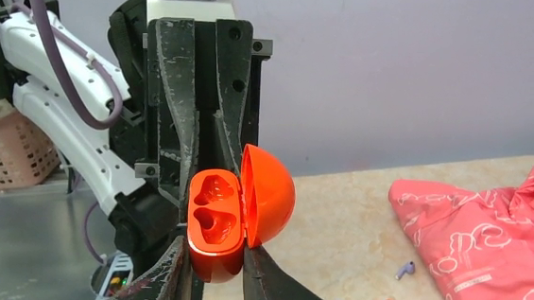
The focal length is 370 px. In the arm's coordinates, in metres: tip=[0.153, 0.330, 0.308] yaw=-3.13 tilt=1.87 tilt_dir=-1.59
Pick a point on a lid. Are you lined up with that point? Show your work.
Lid: at (267, 186)
Spot straight below the gripper: (222, 245)
Offset right in the picture ≈ 0.019 m
Offset up in the picture ≈ -0.005 m (measured in the arm's xy plane; from this camera angle, the point appears above the landing spot)
Picture right, in the arm's axes = (cos(yaw), sin(yaw)) = (cos(-3.13), sin(-3.13)) = (-1.000, -0.012)
Picture up, in the arm's axes = (-sin(yaw), cos(yaw)) = (0.012, -1.000)
Move = offset right × picture right + offset up × picture up = 0.019 × (-1.000, -0.012) + (-0.005) × (0.012, -1.000) = (-0.019, 0.005) m
Target = tip + move = (0.153, 0.330) + (-0.019, 0.005) = (0.134, 0.335) m
Distance to move = √((-0.019)² + 0.005²) = 0.01965 m
Lined up (within 0.02 m)? 0.01965 < 0.02, so yes
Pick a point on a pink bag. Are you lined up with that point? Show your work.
Pink bag: at (472, 238)
Spot straight below the gripper: (222, 245)
Offset right in the picture ≈ 0.266 m
Offset up in the picture ≈ 0.214 m
Picture right, in the arm's axes = (cos(yaw), sin(yaw)) = (cos(-3.13), sin(-3.13)) = (-1.000, -0.012)
Picture up, in the arm's axes = (-sin(yaw), cos(yaw)) = (0.012, -1.000)
Move = offset right × picture right + offset up × picture up = 0.266 × (-1.000, -0.012) + 0.214 × (0.012, -1.000) = (-0.263, -0.217) m
Target = tip + move = (0.153, 0.330) + (-0.263, -0.217) = (-0.110, 0.113) m
Distance to move = √((-0.263)² + (-0.217)²) = 0.341 m
Lined up (within 0.02 m)? 0.341 ≥ 0.02, so no
